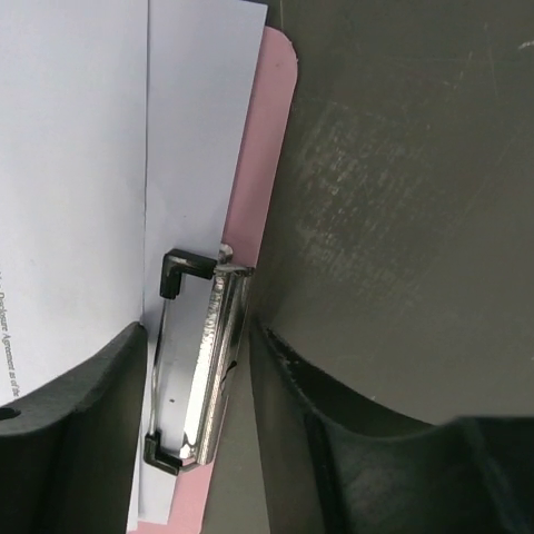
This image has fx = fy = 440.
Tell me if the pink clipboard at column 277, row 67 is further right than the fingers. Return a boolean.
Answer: true
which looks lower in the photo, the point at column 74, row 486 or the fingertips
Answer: In the photo, the point at column 74, row 486 appears lower than the fingertips.
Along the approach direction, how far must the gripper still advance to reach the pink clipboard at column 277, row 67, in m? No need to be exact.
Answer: Approximately 0.03 metres.
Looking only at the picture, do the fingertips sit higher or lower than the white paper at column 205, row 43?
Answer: The fingertips are lower in the picture.
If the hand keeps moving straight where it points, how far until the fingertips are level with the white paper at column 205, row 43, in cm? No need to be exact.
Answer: I'd say 3 centimetres.
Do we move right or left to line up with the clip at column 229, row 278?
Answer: Right, that's it.
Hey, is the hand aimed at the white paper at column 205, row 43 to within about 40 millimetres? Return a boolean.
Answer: false
